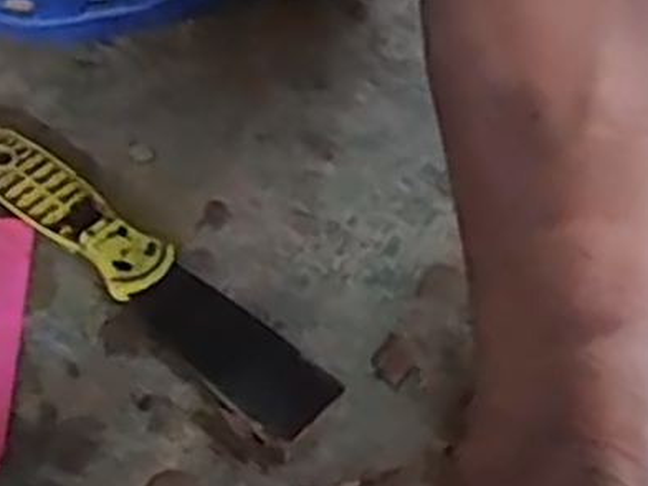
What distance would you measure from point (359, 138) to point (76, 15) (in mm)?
140

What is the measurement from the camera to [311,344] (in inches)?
16.75

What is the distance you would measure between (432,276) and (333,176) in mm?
64

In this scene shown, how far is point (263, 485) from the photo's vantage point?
0.387 meters

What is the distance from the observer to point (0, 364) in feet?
1.347

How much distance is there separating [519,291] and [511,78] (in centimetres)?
6.1

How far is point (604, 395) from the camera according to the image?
0.252 meters

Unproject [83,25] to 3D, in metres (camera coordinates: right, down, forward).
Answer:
(-0.110, -0.099, 0.493)

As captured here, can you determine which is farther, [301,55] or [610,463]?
[301,55]

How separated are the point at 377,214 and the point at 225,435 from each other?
123 millimetres

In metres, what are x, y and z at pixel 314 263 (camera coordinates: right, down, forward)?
(-0.004, 0.008, 0.449)

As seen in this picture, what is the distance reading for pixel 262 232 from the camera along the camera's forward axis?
455 mm

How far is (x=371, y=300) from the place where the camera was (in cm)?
43.9

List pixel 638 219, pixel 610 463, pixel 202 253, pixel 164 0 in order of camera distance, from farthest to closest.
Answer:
pixel 164 0 > pixel 202 253 > pixel 638 219 > pixel 610 463

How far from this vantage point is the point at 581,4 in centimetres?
30.2

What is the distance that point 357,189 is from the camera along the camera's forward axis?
47.0cm

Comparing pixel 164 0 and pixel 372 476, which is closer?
pixel 372 476

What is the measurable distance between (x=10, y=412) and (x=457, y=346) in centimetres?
17.1

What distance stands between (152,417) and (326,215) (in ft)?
0.384

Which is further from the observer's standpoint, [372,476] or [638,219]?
[372,476]

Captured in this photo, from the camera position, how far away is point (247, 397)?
0.407m

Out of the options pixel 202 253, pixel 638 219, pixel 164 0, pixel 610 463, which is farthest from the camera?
pixel 164 0

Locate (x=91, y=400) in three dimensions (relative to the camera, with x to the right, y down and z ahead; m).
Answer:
(-0.086, 0.059, 0.402)
